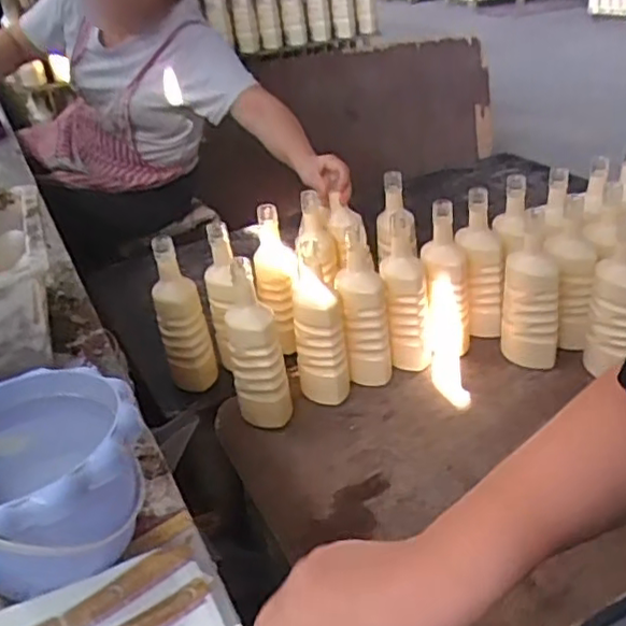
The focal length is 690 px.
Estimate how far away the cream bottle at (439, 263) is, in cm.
117.9
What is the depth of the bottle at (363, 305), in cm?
110.7
